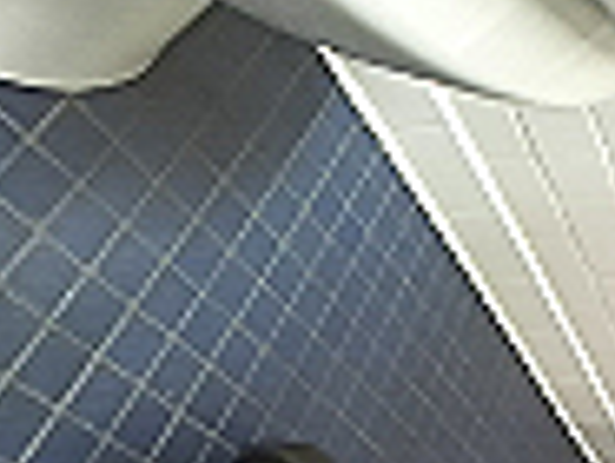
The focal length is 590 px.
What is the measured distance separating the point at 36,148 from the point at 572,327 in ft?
2.727

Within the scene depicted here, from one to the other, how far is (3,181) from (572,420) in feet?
3.803

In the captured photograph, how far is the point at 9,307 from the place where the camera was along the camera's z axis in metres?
0.467

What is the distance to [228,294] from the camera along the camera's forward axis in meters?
0.612

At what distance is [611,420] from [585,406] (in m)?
0.057

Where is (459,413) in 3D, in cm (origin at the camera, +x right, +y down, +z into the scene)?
(24.1, 28.8, 91.3)

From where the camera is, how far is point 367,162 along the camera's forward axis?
77.0cm

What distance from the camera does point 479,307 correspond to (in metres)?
0.959

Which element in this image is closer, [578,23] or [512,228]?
[578,23]

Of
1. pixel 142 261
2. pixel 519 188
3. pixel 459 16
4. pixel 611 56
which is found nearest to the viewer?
pixel 459 16

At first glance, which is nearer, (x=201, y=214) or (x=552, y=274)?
(x=201, y=214)

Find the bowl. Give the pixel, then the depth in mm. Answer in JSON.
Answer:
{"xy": [446, 23], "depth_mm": 176}

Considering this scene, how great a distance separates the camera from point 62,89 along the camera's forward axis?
1.640 ft

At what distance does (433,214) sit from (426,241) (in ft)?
0.136

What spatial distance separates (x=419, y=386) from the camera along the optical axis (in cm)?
83.9

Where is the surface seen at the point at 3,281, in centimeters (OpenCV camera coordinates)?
(-23.5, 3.9, 46.4)

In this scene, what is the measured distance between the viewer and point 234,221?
62.1 centimetres

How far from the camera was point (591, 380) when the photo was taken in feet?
3.415
